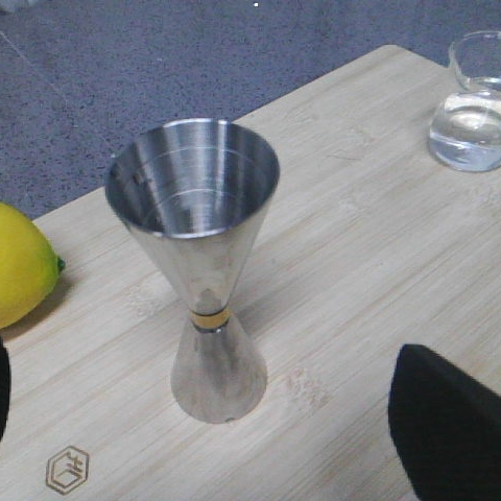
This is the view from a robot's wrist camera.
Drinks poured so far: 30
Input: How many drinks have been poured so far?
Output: 30 drinks have been poured so far.
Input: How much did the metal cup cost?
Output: Can't tell from the photo.
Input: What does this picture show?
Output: A shiny metal jigger stands on a light wooden board, with a yellow lemon-like fruit and a small glass of clear liquid near the edges of the view.
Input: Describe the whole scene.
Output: An hourglass-shaped metal measuring cup stands upright on a pale wooden board that rests on a dark speckled surface. A yellow fruit with a green tip is partly visible on the left, and a small glass holding clear liquid is at the upper right. Black gripper fingers show at the lower edges of the view.
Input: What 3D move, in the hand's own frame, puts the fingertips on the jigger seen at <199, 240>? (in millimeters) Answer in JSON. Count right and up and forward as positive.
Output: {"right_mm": -1, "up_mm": 26, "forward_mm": 18}
